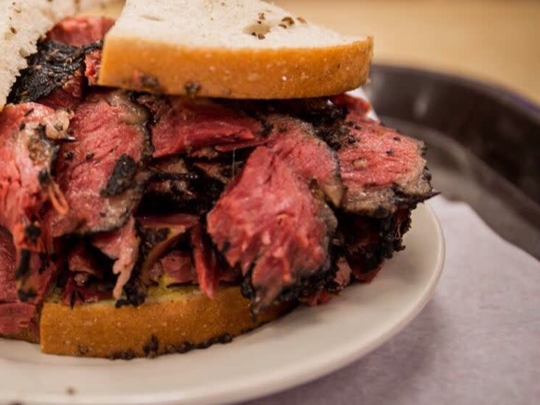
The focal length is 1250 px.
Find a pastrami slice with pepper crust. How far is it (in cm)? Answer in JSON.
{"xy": [271, 226], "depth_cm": 30.3}
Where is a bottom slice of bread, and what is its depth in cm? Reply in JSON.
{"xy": [134, 323], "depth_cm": 31.1}
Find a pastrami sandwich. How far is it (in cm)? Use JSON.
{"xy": [110, 164], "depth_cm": 31.4}
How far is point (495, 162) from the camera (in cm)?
40.9
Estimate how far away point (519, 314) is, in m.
0.332
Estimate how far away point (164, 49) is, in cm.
31.6
